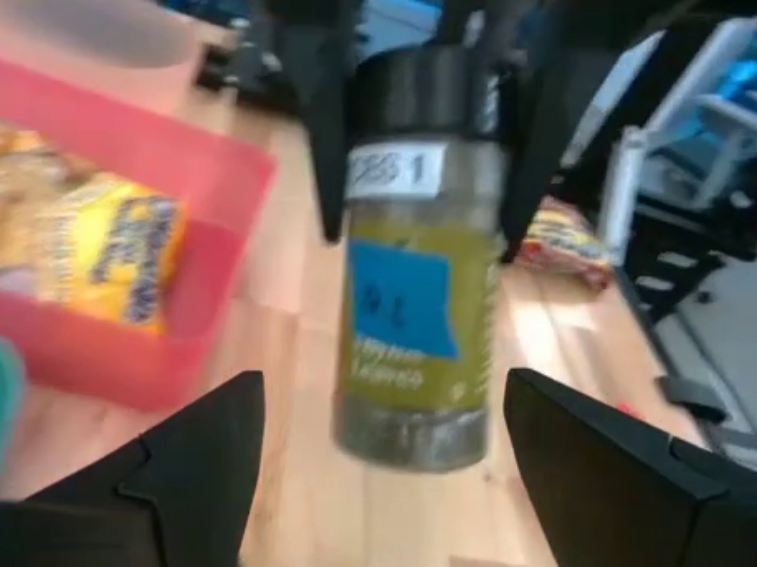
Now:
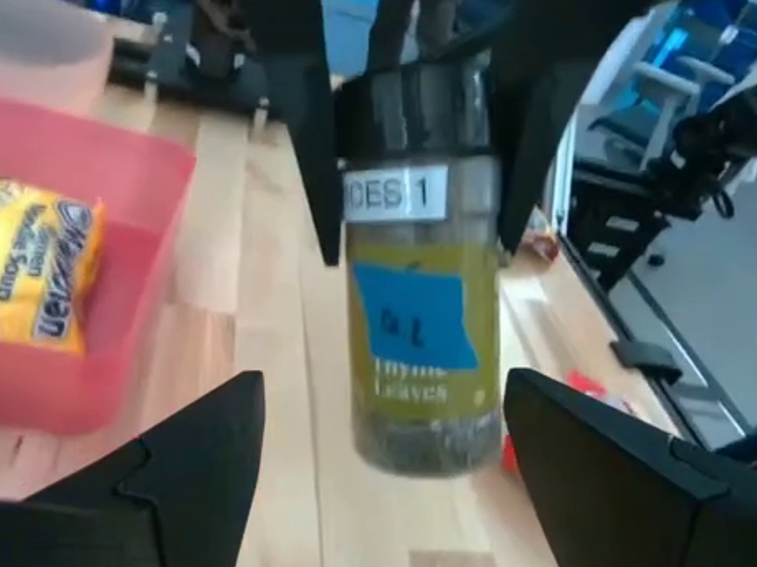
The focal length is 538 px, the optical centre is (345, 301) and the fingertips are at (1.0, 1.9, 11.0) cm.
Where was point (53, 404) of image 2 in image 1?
[139, 382]
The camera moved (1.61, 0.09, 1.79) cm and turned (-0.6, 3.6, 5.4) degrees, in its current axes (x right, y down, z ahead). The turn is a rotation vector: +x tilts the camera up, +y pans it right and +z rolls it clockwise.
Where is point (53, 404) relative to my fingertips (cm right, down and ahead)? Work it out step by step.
In image 1: (139, 382)
Lens distortion: small
With the camera's turn undone = (139, 382) rotated by (0.6, -3.6, -5.4) degrees = (108, 399)
Parallax in x = 108 - 53 = 55 px
Pixels from centre = 108 - 345 = -237 px
Depth = (focal length * move right - pixels from centre * move ahead) / parallax = (538 * 1.61 - (-237) * 1.79) / 55 = (866.18 - (-424.23)) / 55 = 1290.41 / 55 = 23.5 cm
Right of the camera = (x - centre x) * depth / focal length = (53 - 345) * 23.5 / 538 = -12.8 cm
Down from the camera = (y - centre y) * depth / focal length = (404 - 301) * 23.5 / 538 = 4.5 cm
From the fingertips = (right, down, depth) - fingertips = (-12.8, 4.5, 23.5) - (1.0, 1.9, 11.0) = (-13.8, 2.6, 12.5) cm
Between the fingers? no
